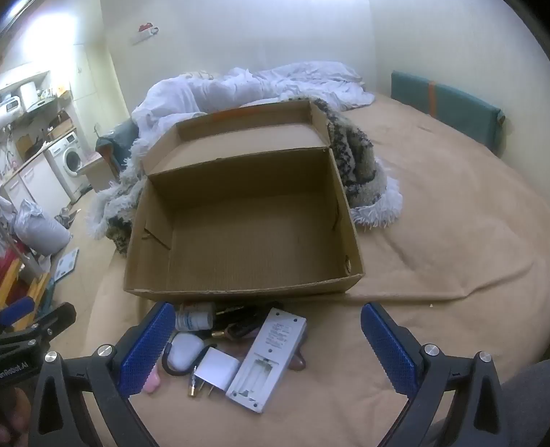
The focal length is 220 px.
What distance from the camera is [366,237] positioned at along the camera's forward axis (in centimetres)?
35.6

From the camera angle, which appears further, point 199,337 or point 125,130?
point 125,130

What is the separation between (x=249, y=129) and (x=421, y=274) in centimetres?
40.7

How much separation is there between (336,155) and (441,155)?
0.483 metres

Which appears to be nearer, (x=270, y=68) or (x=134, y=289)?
(x=134, y=289)

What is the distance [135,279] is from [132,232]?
64 mm

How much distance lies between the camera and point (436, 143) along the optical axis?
0.651 meters

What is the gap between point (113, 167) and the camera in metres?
0.524

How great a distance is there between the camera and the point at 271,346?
0.715 feet

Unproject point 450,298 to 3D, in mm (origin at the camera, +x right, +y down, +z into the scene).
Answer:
(254, 102, 233)

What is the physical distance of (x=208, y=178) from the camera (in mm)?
328

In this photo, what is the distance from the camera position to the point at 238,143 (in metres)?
0.346

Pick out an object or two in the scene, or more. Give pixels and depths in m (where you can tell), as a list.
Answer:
- white earbud case (185, 351): 0.226 m
- white charger plug (217, 371): 0.202 m
- teal cushion (448, 108)
- white pill bottle (193, 320): 0.241 m

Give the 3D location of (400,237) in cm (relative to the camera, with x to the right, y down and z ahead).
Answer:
(21.6, 2.1, 34.1)

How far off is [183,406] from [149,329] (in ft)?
0.686

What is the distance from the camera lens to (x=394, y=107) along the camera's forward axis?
1.042 meters

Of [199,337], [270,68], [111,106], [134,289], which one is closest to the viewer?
[134,289]

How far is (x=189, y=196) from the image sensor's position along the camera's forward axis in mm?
359
